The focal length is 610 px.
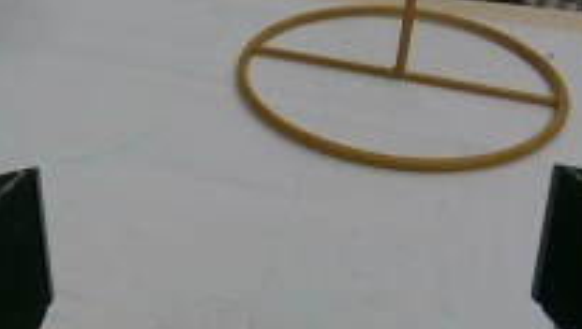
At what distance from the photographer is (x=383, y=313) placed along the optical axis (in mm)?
193

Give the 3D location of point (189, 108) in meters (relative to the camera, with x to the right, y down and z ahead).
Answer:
(-0.048, -0.026, 0.283)

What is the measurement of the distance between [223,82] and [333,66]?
0.192ft

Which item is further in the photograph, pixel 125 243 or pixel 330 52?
pixel 330 52

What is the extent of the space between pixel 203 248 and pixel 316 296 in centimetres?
4.3

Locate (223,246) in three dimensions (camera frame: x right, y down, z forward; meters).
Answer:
(-0.024, 0.029, 0.212)

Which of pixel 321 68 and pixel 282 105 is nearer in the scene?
pixel 282 105

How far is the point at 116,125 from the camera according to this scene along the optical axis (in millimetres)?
269

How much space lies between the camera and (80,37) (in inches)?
13.36

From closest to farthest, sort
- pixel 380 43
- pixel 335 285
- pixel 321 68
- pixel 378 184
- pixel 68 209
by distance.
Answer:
1. pixel 335 285
2. pixel 68 209
3. pixel 378 184
4. pixel 321 68
5. pixel 380 43

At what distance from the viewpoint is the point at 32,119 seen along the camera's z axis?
27.0 centimetres

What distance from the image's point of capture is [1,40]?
0.334 metres

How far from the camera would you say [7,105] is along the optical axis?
280 millimetres

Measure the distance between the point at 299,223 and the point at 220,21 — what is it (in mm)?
181

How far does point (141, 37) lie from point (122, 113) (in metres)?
0.080

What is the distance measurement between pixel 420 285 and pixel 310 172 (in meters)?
0.067

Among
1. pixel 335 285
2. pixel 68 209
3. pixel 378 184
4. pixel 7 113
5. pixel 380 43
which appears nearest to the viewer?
pixel 335 285

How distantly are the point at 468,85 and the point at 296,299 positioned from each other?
162 mm

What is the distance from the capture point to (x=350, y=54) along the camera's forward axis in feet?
1.092

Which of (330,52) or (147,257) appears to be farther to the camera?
(330,52)

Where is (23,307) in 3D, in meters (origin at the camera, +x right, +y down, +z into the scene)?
(-0.040, 0.022, 0.088)

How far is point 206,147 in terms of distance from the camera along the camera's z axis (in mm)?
259

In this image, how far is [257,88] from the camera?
11.78 inches
